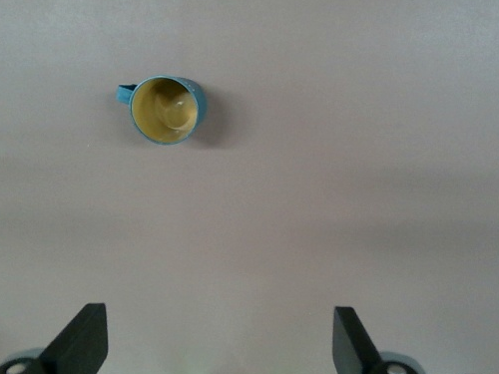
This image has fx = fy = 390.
Relative to the gripper's current aim, how far over and up or down is the cup at (168, 105)? Answer in a sentence. Lining up the fingers on the cup at (168, 105) means moving them 0.100 m to the left and 0.112 m up.
What is the depth gap between the gripper fingertips and the cup at (168, 105), along the approach direction only? Answer in a sentence. Ignoring sideways offset, the cup at (168, 105) is ahead of the fingertips along the tool axis by 0.401 m.
